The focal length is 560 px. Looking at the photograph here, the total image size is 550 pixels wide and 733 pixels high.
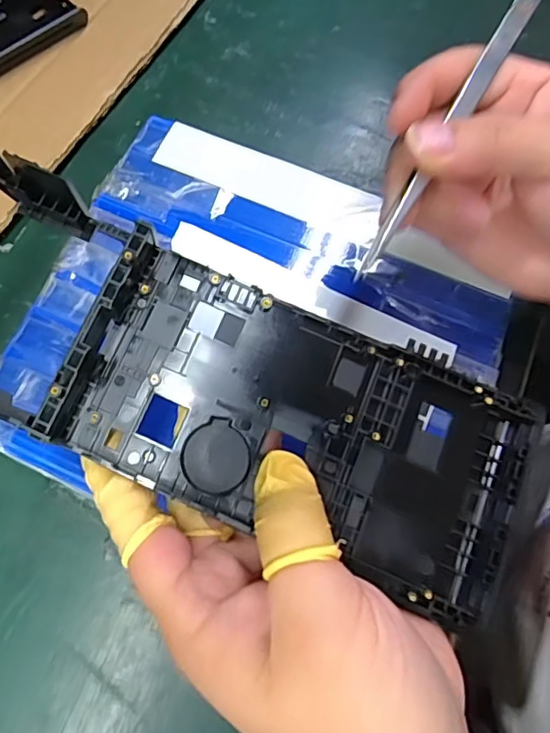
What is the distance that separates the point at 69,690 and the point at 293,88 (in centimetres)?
31.6

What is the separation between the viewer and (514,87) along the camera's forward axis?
0.208 meters

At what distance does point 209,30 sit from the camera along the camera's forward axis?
0.326 meters

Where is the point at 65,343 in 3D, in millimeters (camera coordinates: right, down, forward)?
(-95, -10, 243)

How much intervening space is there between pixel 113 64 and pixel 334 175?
14.3 centimetres

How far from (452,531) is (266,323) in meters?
0.088

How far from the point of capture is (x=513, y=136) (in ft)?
0.615

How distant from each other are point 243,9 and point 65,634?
1.161 feet

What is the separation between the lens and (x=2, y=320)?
0.252m

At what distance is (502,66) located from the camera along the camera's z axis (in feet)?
0.680

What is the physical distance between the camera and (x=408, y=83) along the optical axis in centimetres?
19.7

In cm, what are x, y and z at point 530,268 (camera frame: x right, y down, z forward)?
(9.8, -3.9, 22.7)

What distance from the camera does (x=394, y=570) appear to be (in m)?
0.185

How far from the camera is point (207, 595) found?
0.160 meters

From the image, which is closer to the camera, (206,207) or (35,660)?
(35,660)

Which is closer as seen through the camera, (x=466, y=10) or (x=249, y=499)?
(x=249, y=499)

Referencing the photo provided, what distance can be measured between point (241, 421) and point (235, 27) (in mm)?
270

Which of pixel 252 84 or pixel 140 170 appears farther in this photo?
pixel 252 84

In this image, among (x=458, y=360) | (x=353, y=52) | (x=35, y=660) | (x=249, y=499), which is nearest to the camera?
(x=249, y=499)

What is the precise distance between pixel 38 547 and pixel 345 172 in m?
0.238

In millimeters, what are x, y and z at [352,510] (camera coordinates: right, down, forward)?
(23, 44, 185)

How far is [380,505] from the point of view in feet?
0.618

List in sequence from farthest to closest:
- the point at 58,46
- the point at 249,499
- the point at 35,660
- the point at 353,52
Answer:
the point at 353,52, the point at 58,46, the point at 35,660, the point at 249,499
